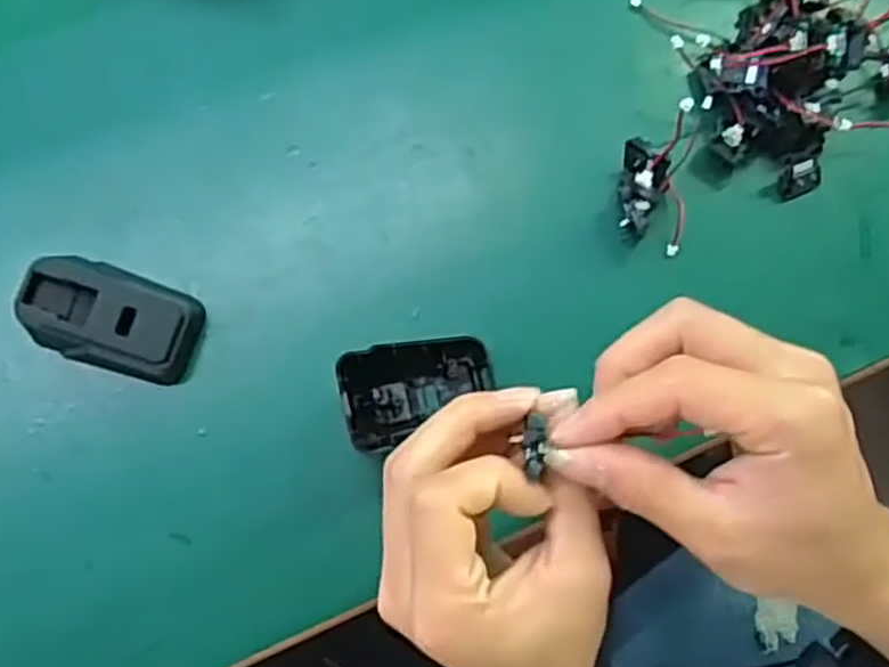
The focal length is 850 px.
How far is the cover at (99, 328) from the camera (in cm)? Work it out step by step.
Opposite edges: (19, 286), (196, 353)
Physical span ≈ 8.1 cm
Span in the image = √((196 − 19)² + (353 − 286)²) = 189 px
Depth = focal length × physical span ÷ span in the image = 850 × 8.1 ÷ 189 = 36.4 cm
